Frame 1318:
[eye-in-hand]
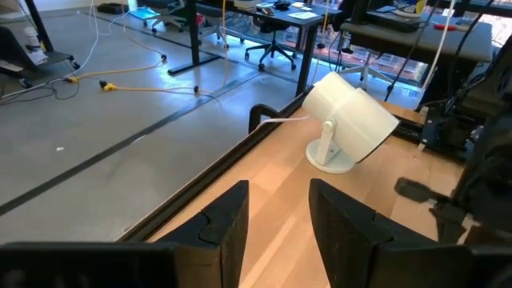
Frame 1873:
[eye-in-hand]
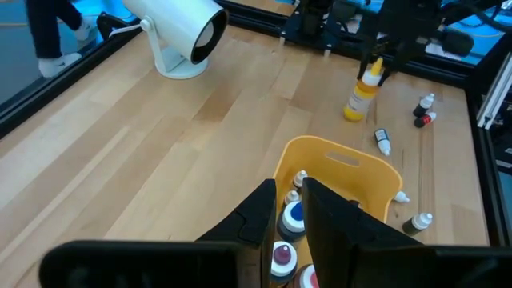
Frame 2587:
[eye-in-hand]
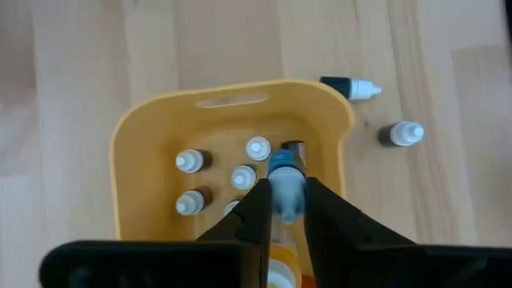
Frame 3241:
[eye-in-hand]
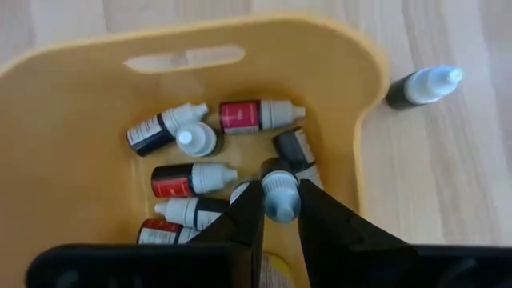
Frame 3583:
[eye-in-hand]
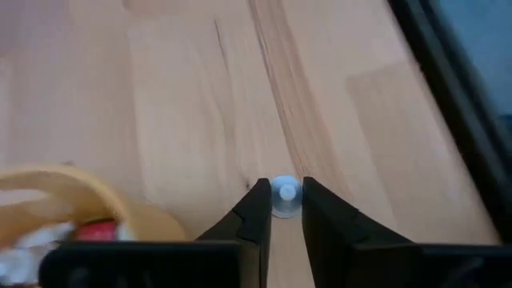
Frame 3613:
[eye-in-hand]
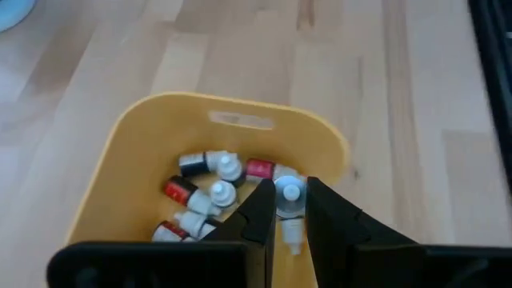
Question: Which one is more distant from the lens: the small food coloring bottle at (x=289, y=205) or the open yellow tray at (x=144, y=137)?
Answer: open yellow tray

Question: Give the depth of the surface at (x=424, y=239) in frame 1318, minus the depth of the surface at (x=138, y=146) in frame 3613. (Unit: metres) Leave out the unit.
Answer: -0.12

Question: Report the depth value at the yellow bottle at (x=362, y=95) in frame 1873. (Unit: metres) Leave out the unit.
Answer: 0.42

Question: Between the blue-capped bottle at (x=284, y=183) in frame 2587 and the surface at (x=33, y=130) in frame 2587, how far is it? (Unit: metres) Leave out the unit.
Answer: 0.27

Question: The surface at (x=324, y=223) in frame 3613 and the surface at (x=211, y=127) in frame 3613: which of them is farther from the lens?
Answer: surface at (x=211, y=127) in frame 3613

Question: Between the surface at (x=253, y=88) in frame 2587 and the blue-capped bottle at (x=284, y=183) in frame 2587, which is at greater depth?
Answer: surface at (x=253, y=88) in frame 2587

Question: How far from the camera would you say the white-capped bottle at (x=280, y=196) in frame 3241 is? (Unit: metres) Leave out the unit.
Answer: 0.09

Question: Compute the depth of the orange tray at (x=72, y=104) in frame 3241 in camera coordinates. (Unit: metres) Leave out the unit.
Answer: 0.12

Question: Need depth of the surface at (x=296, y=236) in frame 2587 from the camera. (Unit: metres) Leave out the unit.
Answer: 0.22

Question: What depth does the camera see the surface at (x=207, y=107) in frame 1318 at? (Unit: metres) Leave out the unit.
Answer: 2.41

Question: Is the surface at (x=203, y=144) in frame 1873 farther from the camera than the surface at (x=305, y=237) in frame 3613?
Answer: yes

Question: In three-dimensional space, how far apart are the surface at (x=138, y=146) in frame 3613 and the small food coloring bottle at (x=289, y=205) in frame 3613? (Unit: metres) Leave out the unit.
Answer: 0.13

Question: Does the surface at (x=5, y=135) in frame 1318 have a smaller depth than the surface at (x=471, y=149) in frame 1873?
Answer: no

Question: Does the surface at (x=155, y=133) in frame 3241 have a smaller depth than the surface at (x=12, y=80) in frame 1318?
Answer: yes

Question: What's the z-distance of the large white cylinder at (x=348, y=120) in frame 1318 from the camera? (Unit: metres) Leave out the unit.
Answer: 0.44

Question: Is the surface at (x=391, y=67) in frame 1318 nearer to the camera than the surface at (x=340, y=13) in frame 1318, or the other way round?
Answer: surface at (x=340, y=13) in frame 1318

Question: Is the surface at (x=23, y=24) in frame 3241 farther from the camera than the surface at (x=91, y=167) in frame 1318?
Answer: no

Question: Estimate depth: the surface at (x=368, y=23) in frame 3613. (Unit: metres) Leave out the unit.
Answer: 0.29

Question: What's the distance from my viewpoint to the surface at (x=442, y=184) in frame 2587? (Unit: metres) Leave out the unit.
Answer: 0.21

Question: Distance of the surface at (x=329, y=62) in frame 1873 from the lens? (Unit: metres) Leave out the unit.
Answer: 0.57

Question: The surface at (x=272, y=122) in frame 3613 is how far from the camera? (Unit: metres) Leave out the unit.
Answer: 0.18

